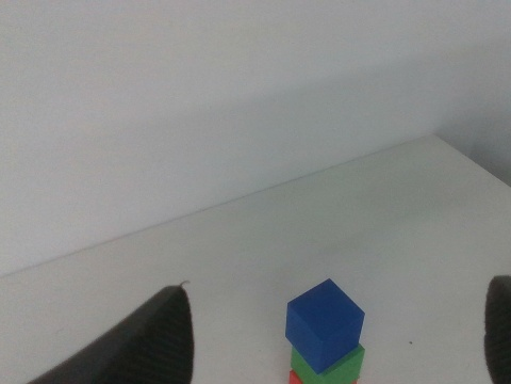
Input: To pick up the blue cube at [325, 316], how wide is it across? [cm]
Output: Approximately 7.2 centimetres.
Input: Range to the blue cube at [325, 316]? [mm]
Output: Maybe 436 millimetres.
